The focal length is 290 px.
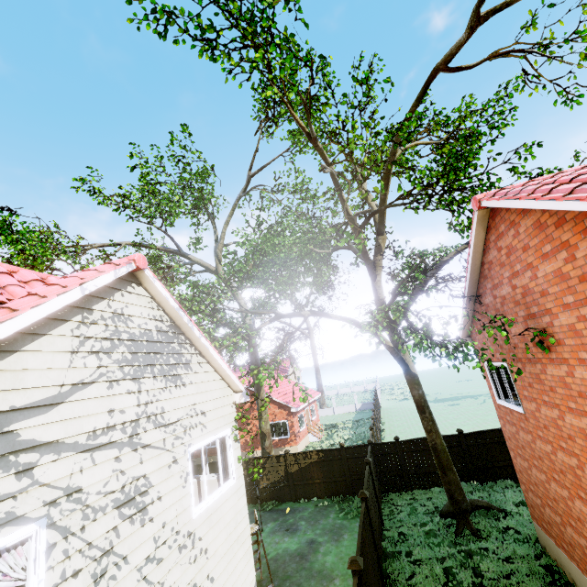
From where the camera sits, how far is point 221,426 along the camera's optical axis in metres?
8.12

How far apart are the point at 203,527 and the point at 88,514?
3113mm

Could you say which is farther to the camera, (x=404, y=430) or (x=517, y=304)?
(x=404, y=430)

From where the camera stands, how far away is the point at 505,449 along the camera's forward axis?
548 inches

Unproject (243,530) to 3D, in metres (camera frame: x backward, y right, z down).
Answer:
(-7.98, -1.36, 6.44)

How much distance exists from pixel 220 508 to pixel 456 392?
4423cm

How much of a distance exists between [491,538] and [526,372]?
272 inches

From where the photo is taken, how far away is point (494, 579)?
8477 mm

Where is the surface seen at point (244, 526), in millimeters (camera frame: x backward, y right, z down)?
(-8031, -1343, 6387)

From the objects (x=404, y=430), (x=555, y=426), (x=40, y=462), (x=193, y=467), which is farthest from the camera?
(x=404, y=430)

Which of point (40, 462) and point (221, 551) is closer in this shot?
point (40, 462)

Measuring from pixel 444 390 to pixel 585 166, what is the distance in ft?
157

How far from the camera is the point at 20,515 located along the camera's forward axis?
357 cm

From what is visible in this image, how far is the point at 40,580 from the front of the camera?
3.61 meters

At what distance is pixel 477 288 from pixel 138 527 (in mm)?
10409

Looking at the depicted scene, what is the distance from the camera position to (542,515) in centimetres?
867

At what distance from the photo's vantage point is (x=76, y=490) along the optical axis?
4234 mm

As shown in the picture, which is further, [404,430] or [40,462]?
[404,430]

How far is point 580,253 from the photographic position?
4750 millimetres

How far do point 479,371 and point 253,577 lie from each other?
71276 mm

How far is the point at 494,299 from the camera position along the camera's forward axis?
830 centimetres

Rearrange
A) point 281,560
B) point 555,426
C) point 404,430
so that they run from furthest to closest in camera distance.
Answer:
1. point 404,430
2. point 281,560
3. point 555,426

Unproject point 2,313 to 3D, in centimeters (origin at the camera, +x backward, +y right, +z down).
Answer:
(-375, -372, 25)
